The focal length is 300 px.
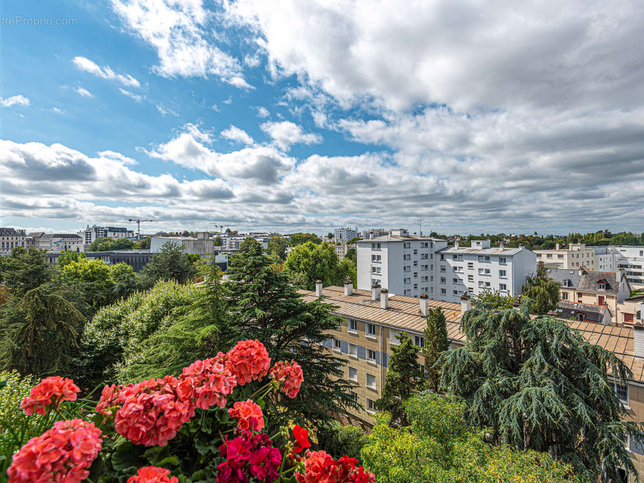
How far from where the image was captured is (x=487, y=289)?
3544 cm

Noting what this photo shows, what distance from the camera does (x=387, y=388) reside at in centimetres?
1316

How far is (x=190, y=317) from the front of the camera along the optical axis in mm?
10606

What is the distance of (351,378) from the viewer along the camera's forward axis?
63.0 feet

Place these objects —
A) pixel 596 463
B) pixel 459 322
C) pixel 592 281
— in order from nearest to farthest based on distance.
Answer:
pixel 596 463 < pixel 459 322 < pixel 592 281

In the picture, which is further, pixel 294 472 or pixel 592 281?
pixel 592 281

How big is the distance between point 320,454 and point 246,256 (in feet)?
34.9

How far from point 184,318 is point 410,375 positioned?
9732 millimetres

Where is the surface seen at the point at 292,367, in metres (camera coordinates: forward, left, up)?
(2.84, 0.27, -1.20)

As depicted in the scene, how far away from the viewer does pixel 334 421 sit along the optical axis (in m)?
11.5

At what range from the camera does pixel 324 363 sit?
11.6 metres

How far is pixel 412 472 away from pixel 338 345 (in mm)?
13521

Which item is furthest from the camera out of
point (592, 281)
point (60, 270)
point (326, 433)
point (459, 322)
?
point (592, 281)

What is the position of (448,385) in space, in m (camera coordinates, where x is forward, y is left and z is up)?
(10.45, -4.53, -5.16)

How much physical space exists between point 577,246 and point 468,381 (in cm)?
7137

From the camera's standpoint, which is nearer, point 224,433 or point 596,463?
point 224,433

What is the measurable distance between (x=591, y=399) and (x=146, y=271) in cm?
3753

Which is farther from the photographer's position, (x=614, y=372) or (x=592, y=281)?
(x=592, y=281)

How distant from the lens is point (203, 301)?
10.8m

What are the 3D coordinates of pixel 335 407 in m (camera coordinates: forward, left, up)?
(10.41, -0.51, -5.81)

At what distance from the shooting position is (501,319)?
958cm

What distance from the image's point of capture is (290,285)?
38.3 feet

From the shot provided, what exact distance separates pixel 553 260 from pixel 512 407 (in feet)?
219
